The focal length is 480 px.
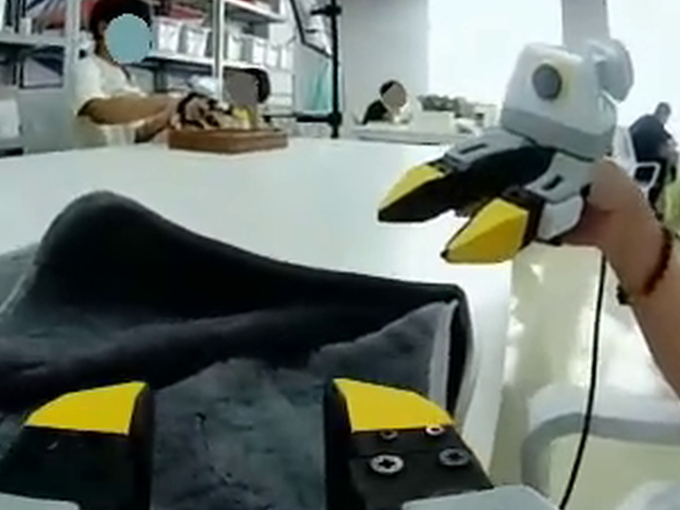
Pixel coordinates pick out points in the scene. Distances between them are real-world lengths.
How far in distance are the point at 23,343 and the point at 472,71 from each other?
588.7 centimetres

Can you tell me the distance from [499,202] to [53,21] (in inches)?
129.15

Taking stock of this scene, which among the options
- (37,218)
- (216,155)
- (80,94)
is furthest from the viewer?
(80,94)

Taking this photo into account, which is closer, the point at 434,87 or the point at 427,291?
the point at 427,291

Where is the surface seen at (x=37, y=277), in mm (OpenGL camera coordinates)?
(-165, -18, -228)

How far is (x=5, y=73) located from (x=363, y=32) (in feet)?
14.33

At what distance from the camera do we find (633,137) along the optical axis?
4.10 m

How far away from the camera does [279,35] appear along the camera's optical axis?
4.86m

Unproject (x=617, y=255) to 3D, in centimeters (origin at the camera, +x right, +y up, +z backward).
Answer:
(20.9, -0.9, -31.5)

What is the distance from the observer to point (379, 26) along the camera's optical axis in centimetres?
548.0

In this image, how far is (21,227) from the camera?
0.45 m

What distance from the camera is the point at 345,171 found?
106.0 cm

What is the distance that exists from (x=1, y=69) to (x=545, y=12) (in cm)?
567.5

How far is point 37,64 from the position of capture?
2.50 meters

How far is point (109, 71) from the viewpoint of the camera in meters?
1.64

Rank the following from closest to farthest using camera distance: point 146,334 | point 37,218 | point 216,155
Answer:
point 146,334 < point 37,218 < point 216,155

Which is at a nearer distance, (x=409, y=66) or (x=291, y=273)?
(x=291, y=273)

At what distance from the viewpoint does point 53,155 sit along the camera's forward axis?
3.624ft

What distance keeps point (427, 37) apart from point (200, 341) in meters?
5.92

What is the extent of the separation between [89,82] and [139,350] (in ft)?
5.66

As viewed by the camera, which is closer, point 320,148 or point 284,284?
point 284,284

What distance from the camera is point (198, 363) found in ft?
0.70

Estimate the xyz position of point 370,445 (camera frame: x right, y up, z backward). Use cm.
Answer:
(0.8, -3.8, -9.1)
